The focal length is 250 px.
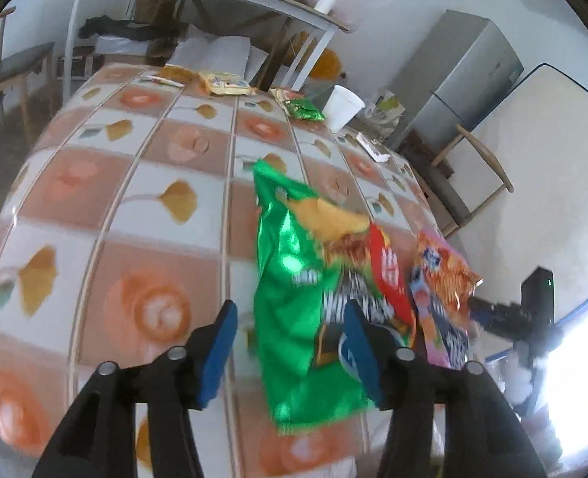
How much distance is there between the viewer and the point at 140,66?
0.341 metres

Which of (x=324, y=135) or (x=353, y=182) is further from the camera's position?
(x=324, y=135)

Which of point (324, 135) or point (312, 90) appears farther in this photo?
point (312, 90)

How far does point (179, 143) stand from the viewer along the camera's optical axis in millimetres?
250

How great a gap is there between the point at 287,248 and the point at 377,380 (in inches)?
5.57

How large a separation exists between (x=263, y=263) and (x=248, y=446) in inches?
5.47

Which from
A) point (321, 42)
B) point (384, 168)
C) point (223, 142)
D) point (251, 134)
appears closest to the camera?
point (223, 142)

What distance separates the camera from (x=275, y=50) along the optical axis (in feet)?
4.123

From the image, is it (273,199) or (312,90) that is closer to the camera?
(273,199)

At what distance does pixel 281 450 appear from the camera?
118 millimetres

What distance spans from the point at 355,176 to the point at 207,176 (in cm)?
25.6

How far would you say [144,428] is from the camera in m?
0.090

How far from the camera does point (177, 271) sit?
0.543 feet

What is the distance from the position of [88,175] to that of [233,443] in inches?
9.77

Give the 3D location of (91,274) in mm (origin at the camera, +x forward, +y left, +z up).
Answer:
(128, 139, -23)

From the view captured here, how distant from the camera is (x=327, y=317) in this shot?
0.174 meters

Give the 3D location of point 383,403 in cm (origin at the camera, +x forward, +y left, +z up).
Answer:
(6.3, -2.9, -5.2)

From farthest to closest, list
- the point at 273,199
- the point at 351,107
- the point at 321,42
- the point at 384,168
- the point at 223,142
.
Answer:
the point at 321,42, the point at 384,168, the point at 351,107, the point at 223,142, the point at 273,199

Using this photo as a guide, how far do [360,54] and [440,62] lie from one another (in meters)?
0.680

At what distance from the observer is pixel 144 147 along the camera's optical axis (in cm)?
22.1

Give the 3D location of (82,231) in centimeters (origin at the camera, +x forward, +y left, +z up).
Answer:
(13.9, 16.2, 0.7)

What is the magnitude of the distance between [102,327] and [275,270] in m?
0.135

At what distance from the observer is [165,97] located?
0.982 ft
